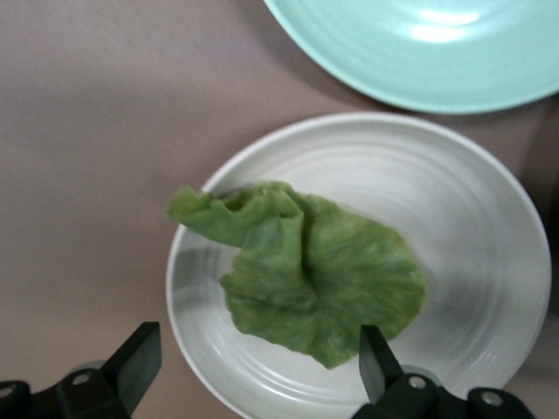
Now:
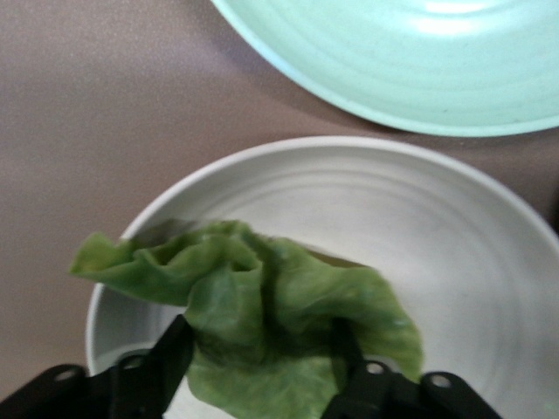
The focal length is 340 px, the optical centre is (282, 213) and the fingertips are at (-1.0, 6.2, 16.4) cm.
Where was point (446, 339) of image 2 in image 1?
[442, 276]
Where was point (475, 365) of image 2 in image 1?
[467, 299]
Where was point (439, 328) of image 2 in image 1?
[437, 268]
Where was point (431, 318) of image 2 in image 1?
[430, 260]
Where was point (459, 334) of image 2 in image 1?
[453, 273]
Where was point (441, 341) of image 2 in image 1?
[438, 278]
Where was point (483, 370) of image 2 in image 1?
[473, 303]
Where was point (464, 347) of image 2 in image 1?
[457, 284]
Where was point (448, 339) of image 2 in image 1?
[444, 276]
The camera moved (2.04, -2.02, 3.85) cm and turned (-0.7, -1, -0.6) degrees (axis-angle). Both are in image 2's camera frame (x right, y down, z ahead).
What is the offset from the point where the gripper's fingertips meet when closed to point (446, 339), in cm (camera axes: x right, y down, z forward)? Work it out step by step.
In image 1: (442, 276)
Lens distortion: small
Without the rotation = (442, 276) rotated by (0.7, 1, 0.6) degrees = (448, 274)
Shift in y = 274 - 339 = -65 px
Pixels from centre = 274 - 213 = 61 px
Depth = (focal length * move down - pixels from centre * move ahead) / shift = (340 * (-2.02) - 61 * 3.85) / (-65) = (-686.8 - 234.85) / (-65) = -921.65 / (-65) = 14.2 cm
Right of the camera ~ 7.0 cm
Down from the camera ~ 5.3 cm
Offset = (right, down, depth) - fingertips = (7.0, 5.3, 14.2) - (-1.0, 6.2, 16.4) = (8.0, -0.9, -2.2) cm
Between the fingers? no
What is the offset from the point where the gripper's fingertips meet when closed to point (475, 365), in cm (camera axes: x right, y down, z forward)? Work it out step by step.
In image 1: (467, 299)
Lens distortion: small
Without the rotation = (467, 299) rotated by (0.7, 1, 0.6) degrees = (473, 297)
Shift in y = 297 - 365 = -68 px
Pixels from centre = 297 - 213 = 84 px
Depth = (focal length * move down - pixels from centre * move ahead) / shift = (340 * (-2.02) - 84 * 3.85) / (-68) = (-686.8 - 323.4) / (-68) = -1010.2 / (-68) = 14.9 cm
Right of the camera ~ 8.6 cm
Down from the camera ~ 6.8 cm
Offset = (right, down, depth) - fingertips = (8.6, 6.8, 14.9) - (-1.0, 6.2, 16.4) = (9.6, 0.6, -1.5) cm
Between the fingers? no
